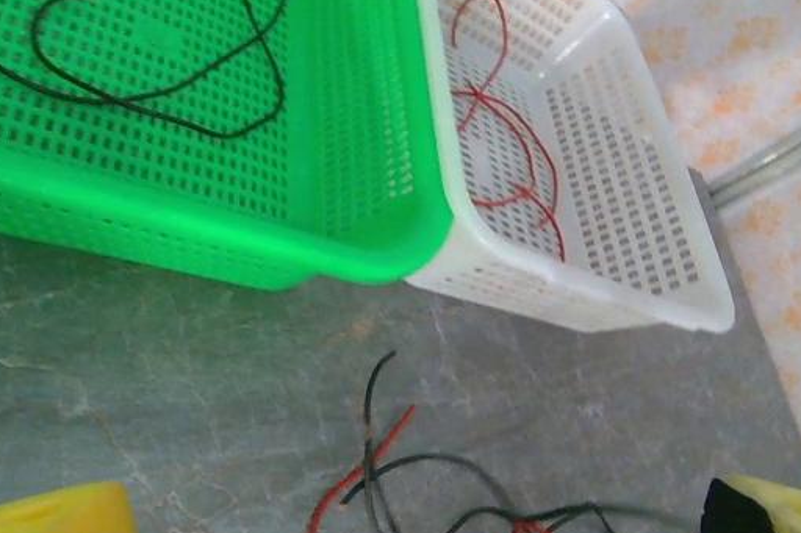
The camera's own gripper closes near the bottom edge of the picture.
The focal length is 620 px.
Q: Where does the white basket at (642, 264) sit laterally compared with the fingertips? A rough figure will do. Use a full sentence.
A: The sideways correction needed to align the end effector with the white basket at (642, 264) is 179 mm right.
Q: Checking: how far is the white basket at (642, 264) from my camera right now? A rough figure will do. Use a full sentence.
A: The white basket at (642, 264) lies at roughly 487 mm from the camera.
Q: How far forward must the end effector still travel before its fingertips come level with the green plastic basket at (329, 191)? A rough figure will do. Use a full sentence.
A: Moving straight along its axis, the tool tip reaches the level of the green plastic basket at (329, 191) after 286 mm.
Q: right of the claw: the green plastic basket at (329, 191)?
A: no
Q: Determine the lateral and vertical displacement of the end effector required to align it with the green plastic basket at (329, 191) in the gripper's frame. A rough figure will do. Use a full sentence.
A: The in-plane displacement from the gripper axis to the green plastic basket at (329, 191) amounts to 52 mm left and 39 mm down.
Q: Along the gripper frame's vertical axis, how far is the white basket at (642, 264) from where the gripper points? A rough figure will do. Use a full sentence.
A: In the gripper's own frame, the vertical correction needed to align with the white basket at (642, 264) is 127 mm down.
